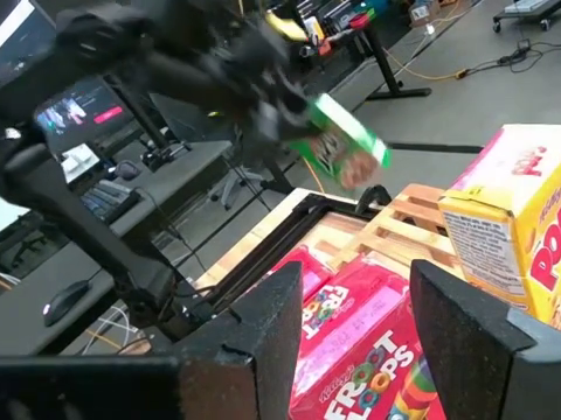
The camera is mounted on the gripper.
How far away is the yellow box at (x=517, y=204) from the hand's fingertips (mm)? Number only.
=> 96
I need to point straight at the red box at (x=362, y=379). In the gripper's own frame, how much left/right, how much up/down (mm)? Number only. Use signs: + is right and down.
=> [5, 67]
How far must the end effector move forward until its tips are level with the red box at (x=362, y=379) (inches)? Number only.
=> 1.1
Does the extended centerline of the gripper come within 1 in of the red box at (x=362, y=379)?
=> No
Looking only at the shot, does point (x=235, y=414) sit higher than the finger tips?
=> No
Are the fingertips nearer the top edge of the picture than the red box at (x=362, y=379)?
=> Yes
